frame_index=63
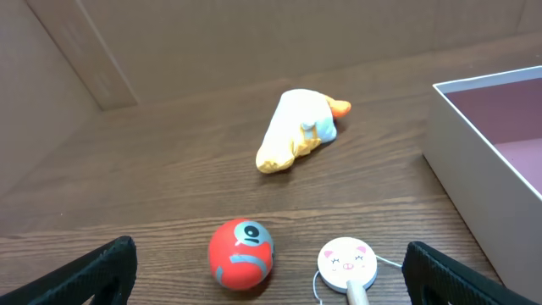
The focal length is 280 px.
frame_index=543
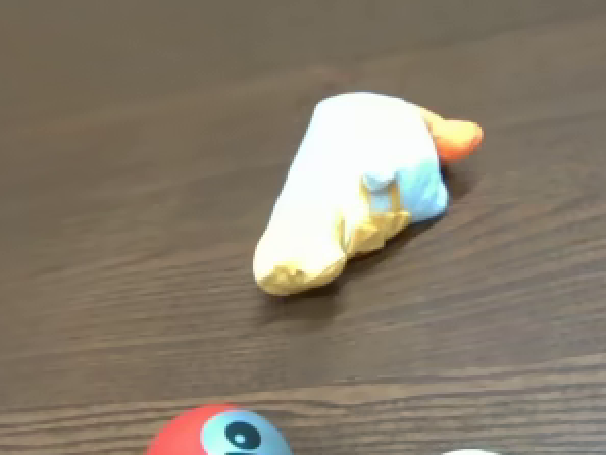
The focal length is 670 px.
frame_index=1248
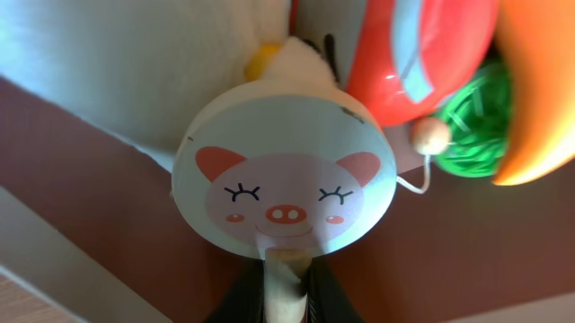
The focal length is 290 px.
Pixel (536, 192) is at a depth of 4.7 inches.
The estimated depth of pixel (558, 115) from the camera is 3.0 inches.
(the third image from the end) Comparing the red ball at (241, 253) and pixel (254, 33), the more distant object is pixel (254, 33).
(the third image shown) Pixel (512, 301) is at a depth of 3.9 inches.
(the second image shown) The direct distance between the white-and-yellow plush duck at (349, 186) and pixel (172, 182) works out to 7.5 inches.
